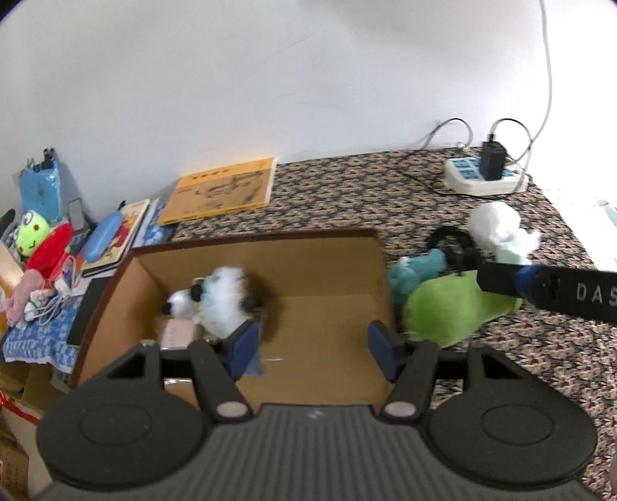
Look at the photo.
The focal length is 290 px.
the spot at pixel (452, 295) camera range: 25.8 centimetres
the spot at pixel (490, 85) depth: 48.7 centimetres
depth reading for the spot at pixel (394, 172): 55.4 centimetres
measured depth of the spot at pixel (279, 51): 46.1 centimetres
lens-to-spot at pixel (351, 45) distance: 45.5 centimetres
